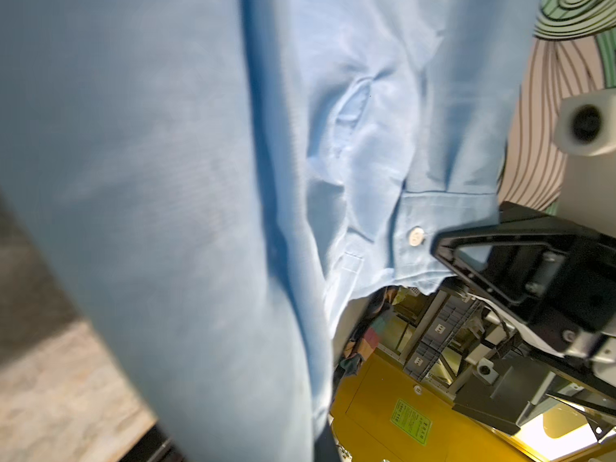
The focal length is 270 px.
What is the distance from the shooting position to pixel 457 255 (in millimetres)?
184

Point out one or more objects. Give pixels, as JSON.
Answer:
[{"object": "blue cloth", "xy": [162, 202]}]

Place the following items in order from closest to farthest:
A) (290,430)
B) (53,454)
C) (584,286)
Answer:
(290,430) < (53,454) < (584,286)

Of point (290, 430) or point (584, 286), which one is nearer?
point (290, 430)

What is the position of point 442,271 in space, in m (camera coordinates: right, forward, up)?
(0.095, 0.198, -0.027)

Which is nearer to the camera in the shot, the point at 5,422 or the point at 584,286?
the point at 5,422

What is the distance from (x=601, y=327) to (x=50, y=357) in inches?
10.04

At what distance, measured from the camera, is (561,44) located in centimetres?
47.5

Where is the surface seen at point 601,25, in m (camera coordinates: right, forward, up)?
(0.440, 0.447, 0.289)

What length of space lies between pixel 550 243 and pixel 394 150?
0.376 feet

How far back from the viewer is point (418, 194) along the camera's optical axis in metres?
0.167

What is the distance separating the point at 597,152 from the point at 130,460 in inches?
11.81

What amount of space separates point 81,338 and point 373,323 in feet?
2.317

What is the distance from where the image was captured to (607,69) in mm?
462

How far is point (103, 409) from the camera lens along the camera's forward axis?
100mm

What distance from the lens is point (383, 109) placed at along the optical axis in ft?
0.432

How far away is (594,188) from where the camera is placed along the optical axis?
0.181m

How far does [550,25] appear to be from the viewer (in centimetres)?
47.2
